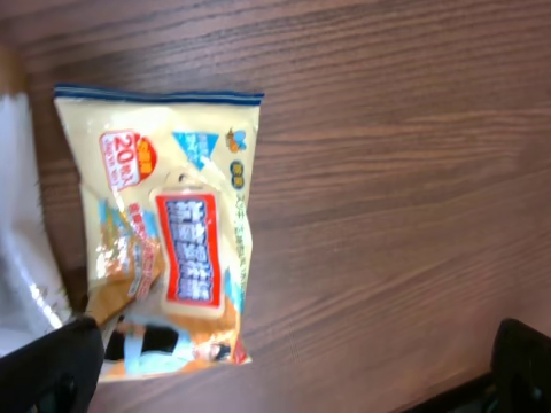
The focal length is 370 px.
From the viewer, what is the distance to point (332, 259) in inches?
14.23

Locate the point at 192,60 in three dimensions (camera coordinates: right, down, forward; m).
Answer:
(-0.059, -0.105, 0.269)

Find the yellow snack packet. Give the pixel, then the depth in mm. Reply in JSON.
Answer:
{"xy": [167, 230], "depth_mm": 268}

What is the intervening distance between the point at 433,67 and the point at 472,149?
0.103 metres

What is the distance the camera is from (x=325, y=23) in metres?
0.293

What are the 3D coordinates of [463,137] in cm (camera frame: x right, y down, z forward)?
(19.2, -7.1, 37.3)

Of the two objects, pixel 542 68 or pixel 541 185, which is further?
pixel 541 185

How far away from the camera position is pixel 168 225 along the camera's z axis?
266 millimetres

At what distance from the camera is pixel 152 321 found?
265mm

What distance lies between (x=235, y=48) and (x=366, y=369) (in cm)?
36.4

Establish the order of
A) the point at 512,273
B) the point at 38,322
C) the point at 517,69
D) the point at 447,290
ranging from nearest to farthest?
the point at 38,322 < the point at 517,69 < the point at 447,290 < the point at 512,273

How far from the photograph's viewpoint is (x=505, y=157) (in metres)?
0.402

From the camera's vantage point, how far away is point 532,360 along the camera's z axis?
0.238 ft

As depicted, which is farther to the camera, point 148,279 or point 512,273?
point 512,273

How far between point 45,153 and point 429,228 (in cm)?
35.4

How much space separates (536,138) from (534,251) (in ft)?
0.505

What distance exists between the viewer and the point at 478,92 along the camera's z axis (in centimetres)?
36.3

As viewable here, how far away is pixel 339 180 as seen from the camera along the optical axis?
33.8 cm
